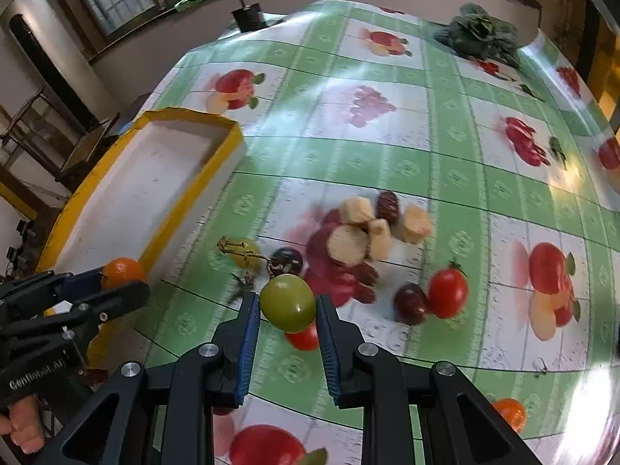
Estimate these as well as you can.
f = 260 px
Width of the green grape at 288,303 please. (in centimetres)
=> 2.4
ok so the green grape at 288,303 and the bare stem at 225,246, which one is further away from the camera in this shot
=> bare stem
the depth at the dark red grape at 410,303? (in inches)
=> 6.0
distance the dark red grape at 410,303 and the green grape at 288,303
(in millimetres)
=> 92
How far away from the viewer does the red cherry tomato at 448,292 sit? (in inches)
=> 5.7
